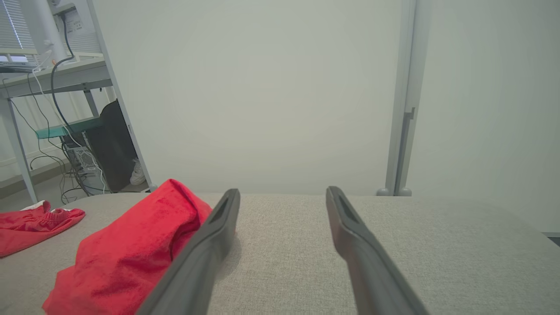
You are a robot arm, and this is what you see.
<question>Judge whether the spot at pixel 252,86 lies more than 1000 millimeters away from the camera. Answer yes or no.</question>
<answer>no</answer>
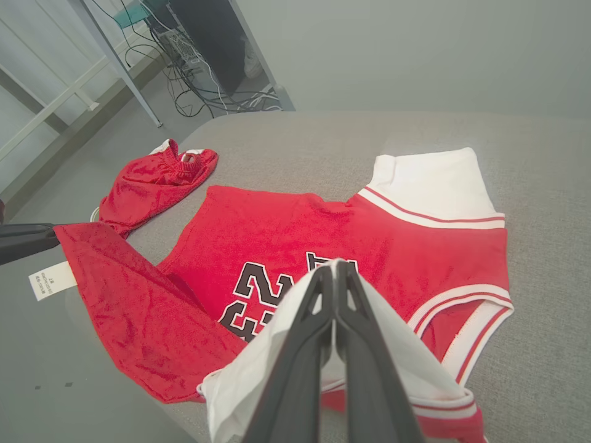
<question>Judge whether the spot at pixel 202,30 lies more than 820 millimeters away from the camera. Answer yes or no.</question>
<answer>yes</answer>
